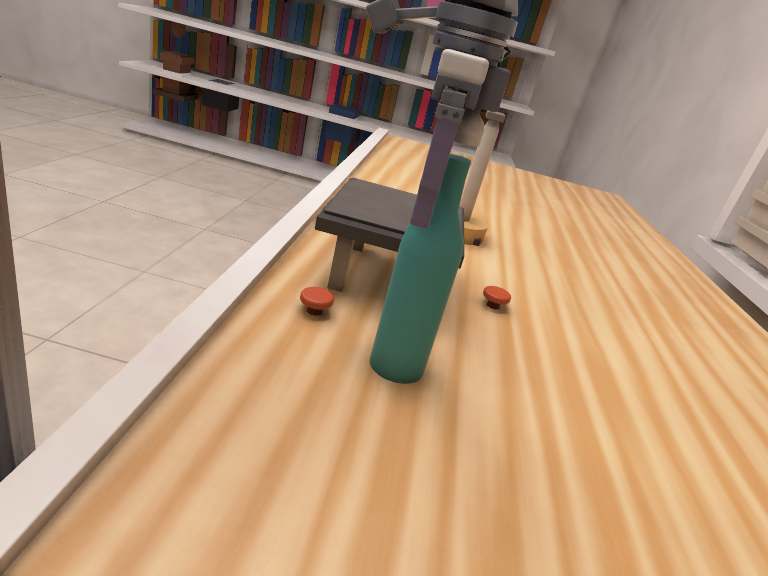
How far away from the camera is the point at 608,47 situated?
12.653 feet

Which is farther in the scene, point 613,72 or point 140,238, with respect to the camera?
point 613,72

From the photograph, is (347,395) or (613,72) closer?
(347,395)

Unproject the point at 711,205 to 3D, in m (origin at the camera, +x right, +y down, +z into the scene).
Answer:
(1.250, -0.315, 1.923)

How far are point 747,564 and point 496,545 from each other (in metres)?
0.241

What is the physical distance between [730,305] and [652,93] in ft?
7.133

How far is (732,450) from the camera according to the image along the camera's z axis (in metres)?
0.599

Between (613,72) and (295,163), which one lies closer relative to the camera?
(613,72)

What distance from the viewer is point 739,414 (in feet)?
2.219

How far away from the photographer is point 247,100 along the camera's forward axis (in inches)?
166.26

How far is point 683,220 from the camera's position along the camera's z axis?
209.4 cm

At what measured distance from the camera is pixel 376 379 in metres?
0.562

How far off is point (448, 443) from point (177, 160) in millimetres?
3807

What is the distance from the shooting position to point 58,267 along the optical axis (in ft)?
7.086

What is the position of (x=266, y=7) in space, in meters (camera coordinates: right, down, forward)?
(-0.910, -2.173, 3.901)

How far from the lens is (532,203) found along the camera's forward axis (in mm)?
1457

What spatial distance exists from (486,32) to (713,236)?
1568 mm

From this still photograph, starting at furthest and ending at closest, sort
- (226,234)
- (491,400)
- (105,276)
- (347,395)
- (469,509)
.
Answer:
(226,234), (105,276), (491,400), (347,395), (469,509)

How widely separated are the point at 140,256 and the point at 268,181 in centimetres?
159.2

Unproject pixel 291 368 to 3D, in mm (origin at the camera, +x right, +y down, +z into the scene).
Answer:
(-100, 87, 545)

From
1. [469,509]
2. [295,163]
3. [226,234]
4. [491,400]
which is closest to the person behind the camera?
[469,509]

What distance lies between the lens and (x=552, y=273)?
987 millimetres

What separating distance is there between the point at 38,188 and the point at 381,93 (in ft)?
8.177
